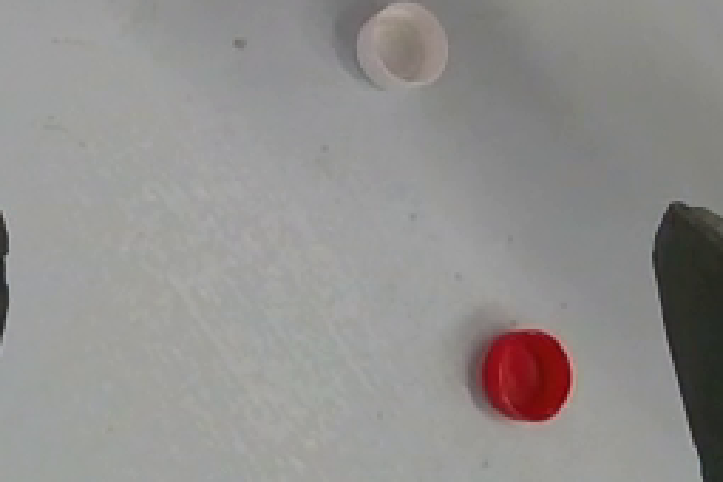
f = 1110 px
Suppose a tracker confused the two and placed the red cap at (525, 375) at the white cap at (401, 41)'s location. In the image, is its error toward the right or left?
Left
If the white cap at (401, 41) had been mistakenly moved to exactly where the red cap at (525, 375) is, which way would it need to go back in the image, left or right?
Left
If the photo is rotated 90 degrees clockwise, which ends up farther right: the white cap at (401, 41) or the red cap at (525, 375)?
The white cap
